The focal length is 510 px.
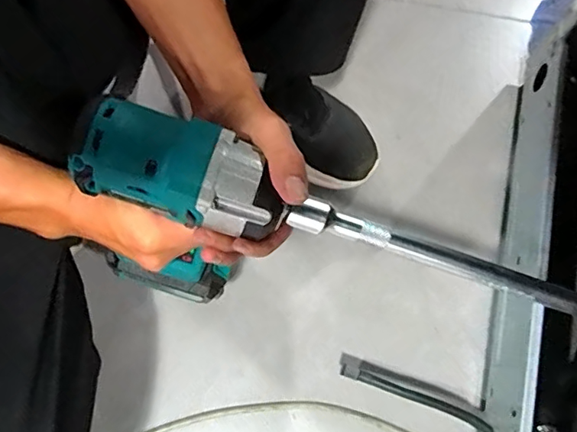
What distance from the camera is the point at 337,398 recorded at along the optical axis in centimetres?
56.5

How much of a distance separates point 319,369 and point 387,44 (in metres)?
0.460

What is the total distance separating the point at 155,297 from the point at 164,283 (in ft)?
0.420

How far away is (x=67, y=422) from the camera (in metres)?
0.360

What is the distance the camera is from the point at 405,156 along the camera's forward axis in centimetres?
68.3

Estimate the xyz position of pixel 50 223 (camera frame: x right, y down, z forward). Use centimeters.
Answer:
(-17.1, 0.5, 35.9)

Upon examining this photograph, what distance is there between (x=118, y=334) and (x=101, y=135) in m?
0.334

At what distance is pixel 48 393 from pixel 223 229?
0.589ft

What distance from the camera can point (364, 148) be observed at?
63.3cm

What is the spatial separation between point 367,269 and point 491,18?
41.9 cm

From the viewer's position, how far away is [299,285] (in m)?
0.613

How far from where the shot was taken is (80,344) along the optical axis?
1.302 ft

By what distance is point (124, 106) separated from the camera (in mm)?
295

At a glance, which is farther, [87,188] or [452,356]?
[452,356]

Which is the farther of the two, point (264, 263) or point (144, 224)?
point (264, 263)

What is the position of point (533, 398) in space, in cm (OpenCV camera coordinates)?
(22.8, 17.1, 48.0)

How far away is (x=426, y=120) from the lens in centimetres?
70.6

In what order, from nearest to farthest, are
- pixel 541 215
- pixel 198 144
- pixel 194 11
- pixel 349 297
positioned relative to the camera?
pixel 198 144
pixel 194 11
pixel 541 215
pixel 349 297

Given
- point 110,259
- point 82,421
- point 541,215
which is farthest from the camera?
point 541,215

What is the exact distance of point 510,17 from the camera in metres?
0.755

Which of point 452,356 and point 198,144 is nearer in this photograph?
point 198,144

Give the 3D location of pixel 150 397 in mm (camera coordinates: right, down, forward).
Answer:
(-151, 199, 547)

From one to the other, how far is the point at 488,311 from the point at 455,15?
1.412ft
